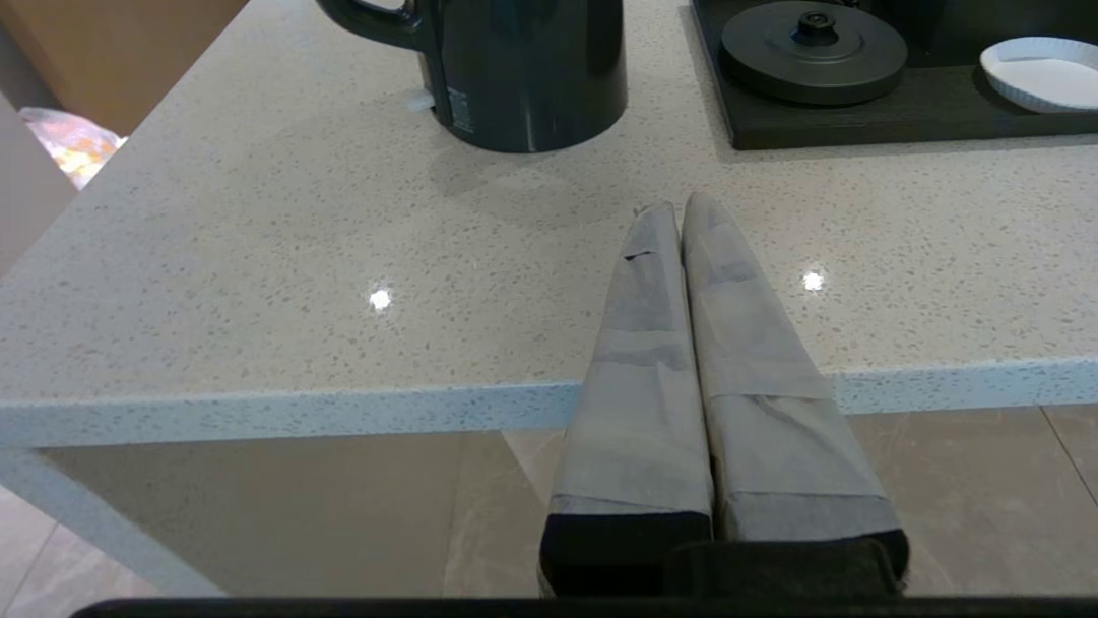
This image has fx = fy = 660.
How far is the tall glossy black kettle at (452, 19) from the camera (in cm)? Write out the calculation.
Actual span: about 16.7 cm
Edge pixels: (332, 19), (622, 19)
Span in the image = 622 - 332 = 290 px
Depth = focal length * actual span / span in the image = 660 * 16.7 / 290 = 38.0 cm
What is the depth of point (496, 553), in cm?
111.4
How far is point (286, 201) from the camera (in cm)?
41.4
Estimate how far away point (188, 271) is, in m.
0.37
